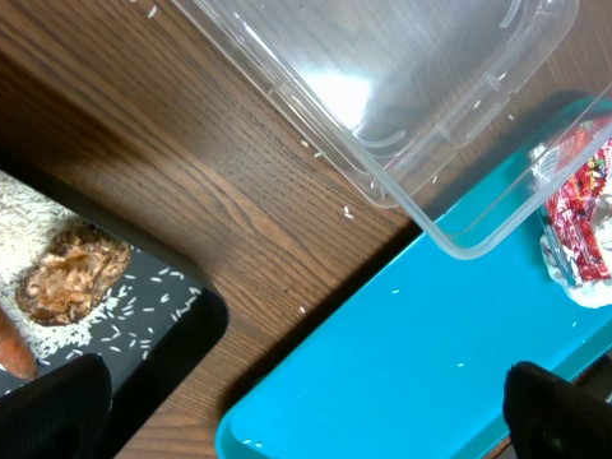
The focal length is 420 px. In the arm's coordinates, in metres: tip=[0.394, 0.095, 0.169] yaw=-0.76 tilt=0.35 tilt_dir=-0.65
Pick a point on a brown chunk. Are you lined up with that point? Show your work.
Brown chunk: pixel (79, 269)
Spot straight below the gripper: (207, 173)
Offset right in the picture ≈ -0.073 m
Offset up in the picture ≈ -0.039 m
Picture right, in the arm's axes = (cos(yaw), sin(yaw)) = (cos(-0.76), sin(-0.76)) = (0.725, -0.689)
Picture up, in the arm's axes = (-sin(yaw), cos(yaw)) = (0.689, 0.725)
Move = offset right × picture right + offset up × picture up = -0.073 × (0.725, -0.689) + (-0.039) × (0.689, 0.725) = (-0.080, 0.022) m
New position = tip + move = (0.394, 0.095) + (-0.080, 0.022) = (0.314, 0.117) m
Length of the move = √((-0.080)² + 0.022²) = 0.083 m
Lined up (within 0.02 m)? 0.083 ≥ 0.02, so no
